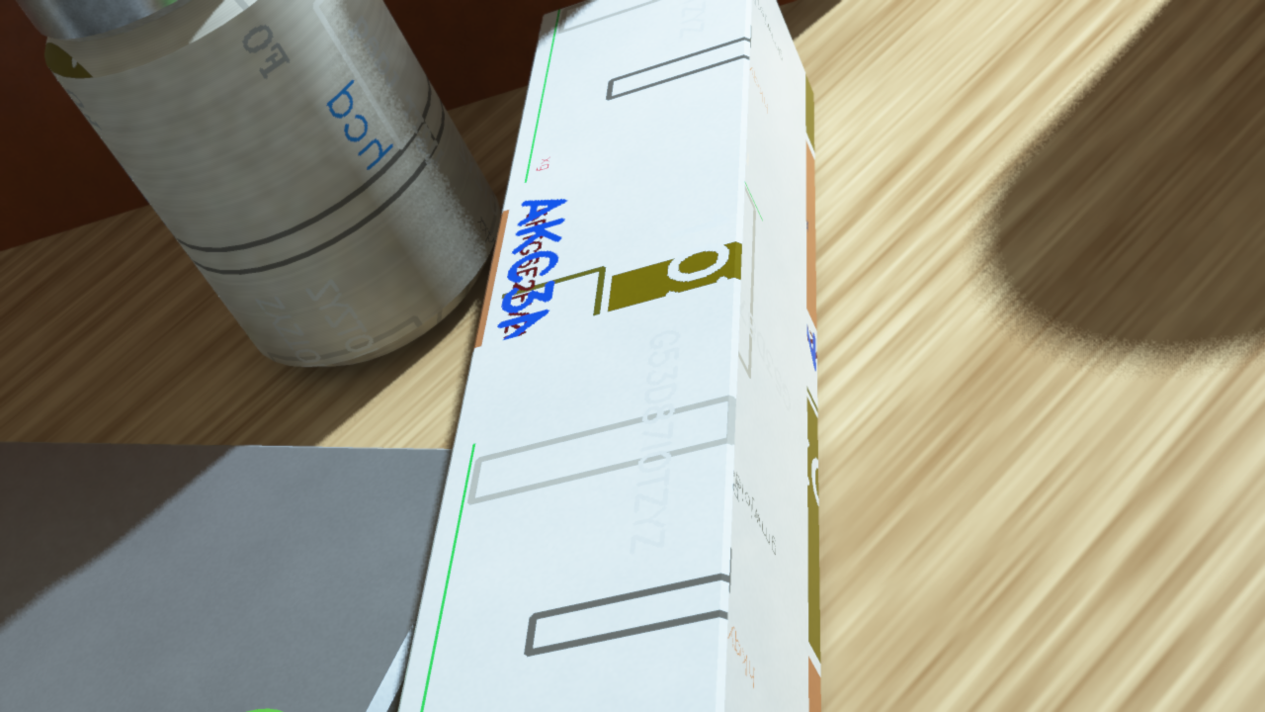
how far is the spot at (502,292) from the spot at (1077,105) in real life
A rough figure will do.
12 centimeters
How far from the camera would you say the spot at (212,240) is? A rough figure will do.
33 centimeters
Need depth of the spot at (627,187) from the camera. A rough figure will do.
29 centimeters
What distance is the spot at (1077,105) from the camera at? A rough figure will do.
32 centimeters
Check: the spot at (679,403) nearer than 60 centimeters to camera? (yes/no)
yes
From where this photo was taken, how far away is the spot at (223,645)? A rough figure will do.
29 centimeters
